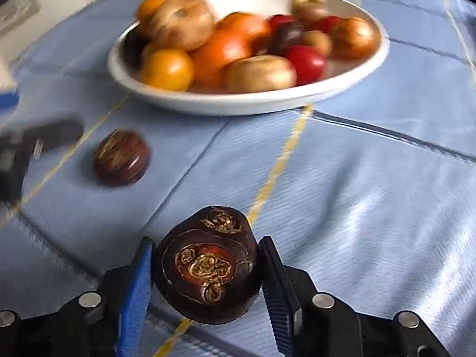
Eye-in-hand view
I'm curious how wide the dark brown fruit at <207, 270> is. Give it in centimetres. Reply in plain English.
Looks like 4.1 centimeters.

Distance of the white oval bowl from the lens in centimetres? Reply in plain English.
About 32.3 centimeters.

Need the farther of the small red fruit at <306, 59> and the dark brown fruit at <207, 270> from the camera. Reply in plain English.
My answer is the small red fruit.

